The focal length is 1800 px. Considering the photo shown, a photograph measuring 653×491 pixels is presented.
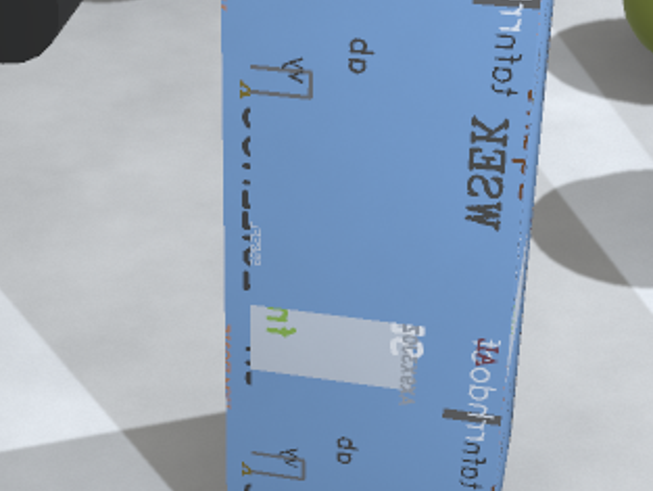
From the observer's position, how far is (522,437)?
540mm

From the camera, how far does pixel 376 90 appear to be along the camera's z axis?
408mm

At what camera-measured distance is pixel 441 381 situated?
1.469ft

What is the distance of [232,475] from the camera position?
0.477 meters

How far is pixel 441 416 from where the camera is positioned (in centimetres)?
45.4

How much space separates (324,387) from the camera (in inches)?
17.94

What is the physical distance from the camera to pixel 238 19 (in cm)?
40.4

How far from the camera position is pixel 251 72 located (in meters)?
0.411

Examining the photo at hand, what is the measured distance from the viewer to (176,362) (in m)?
0.566
